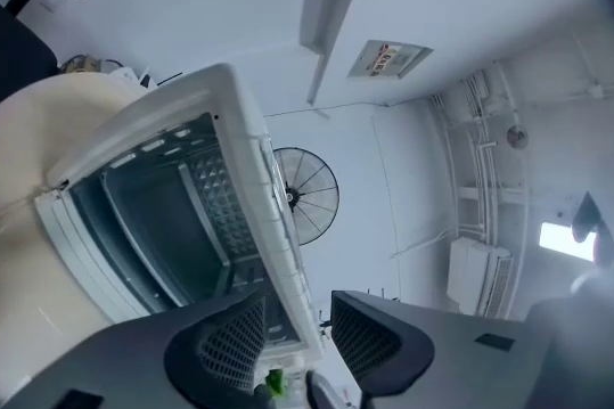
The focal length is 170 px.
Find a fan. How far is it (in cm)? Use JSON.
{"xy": [311, 183], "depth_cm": 134.1}
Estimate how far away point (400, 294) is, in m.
1.93
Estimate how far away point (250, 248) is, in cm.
45.7
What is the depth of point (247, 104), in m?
0.11
